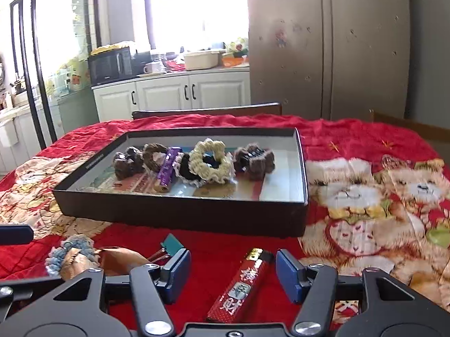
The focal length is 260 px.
Give your best guess for how wide the cream frilled scrunchie located at (219, 175) is. In inches, please. Just the number. 2.3
I'd like to know the distance between the cream frilled scrunchie located at (219, 175) and the purple bar located at (164, 178). In inches, please. Just the number. 2.9
